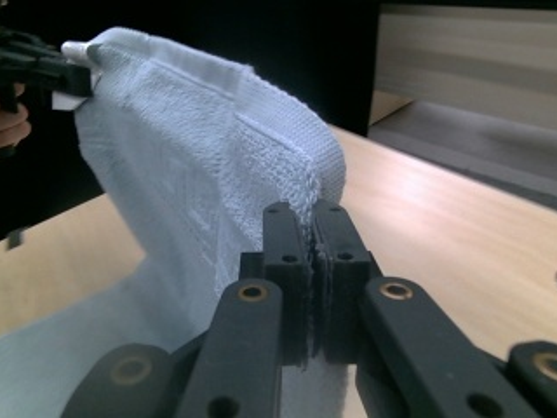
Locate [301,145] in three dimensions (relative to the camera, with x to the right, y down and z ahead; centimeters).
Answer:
(0.8, -2.1, 12.5)

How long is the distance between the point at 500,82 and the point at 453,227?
1188 mm

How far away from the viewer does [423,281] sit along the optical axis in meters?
0.380

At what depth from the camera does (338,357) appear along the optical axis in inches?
3.11

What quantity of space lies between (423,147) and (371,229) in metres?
1.524

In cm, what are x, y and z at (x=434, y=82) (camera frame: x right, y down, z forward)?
(63.4, -51.5, 155.4)

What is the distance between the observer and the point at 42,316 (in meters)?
0.416

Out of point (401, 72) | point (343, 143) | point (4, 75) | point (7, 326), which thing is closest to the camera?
point (4, 75)

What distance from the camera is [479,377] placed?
0.163ft

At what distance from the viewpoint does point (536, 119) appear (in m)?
1.322

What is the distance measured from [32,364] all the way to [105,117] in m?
0.263

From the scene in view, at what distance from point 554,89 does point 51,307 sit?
1.495m

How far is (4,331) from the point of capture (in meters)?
0.406

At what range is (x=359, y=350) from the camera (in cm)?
7.7

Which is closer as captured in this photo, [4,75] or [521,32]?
[4,75]

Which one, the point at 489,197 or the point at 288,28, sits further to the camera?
the point at 288,28

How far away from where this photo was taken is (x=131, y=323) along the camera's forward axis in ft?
1.278

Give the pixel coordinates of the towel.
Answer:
(195,164)
